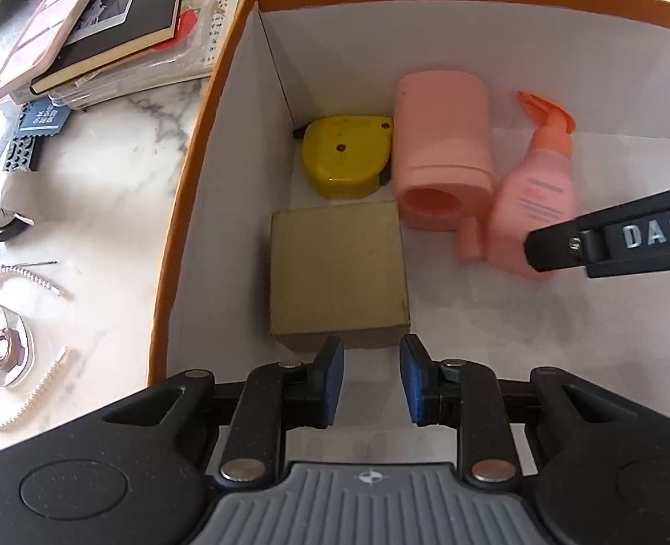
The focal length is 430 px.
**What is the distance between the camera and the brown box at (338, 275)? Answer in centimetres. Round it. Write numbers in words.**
Eighteen centimetres

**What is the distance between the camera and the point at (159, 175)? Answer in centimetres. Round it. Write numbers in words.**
Twenty-eight centimetres

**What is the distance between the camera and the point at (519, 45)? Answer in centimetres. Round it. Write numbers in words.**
Eighteen centimetres

